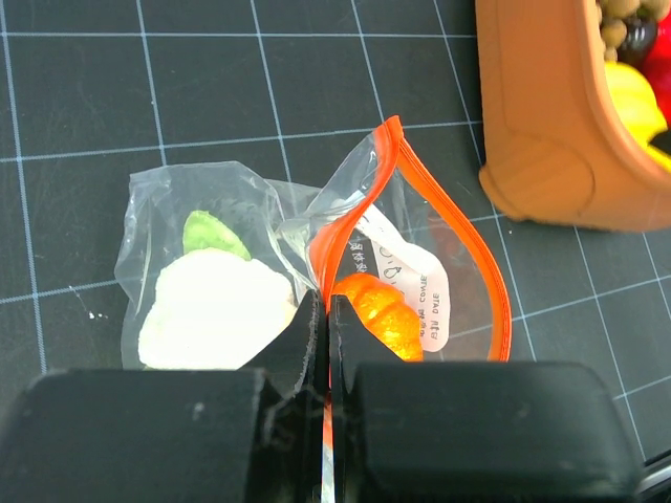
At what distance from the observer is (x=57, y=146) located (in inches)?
12.74

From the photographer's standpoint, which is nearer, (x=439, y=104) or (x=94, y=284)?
(x=94, y=284)

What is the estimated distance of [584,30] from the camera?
302 mm

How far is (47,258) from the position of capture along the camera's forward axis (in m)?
0.31

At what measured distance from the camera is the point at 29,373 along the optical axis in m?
0.29

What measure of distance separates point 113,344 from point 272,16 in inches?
13.16

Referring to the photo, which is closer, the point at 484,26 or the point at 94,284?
the point at 94,284

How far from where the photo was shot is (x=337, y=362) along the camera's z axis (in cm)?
8.8

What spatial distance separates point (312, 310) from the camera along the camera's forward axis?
12.6cm

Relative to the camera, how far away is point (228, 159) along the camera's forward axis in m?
0.36

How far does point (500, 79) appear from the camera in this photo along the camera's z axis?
39.5 centimetres

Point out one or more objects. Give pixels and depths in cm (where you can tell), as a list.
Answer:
- cauliflower [215,320]: 28.7 cm
- zipper [493,288]

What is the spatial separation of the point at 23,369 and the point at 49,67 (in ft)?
0.79

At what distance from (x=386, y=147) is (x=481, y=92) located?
318 mm

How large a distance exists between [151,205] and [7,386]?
0.16m

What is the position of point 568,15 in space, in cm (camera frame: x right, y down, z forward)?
(18.0, -18.5, 31.6)

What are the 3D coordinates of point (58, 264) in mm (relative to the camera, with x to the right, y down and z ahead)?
(-210, 8, 308)

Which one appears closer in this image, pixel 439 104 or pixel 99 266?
pixel 99 266
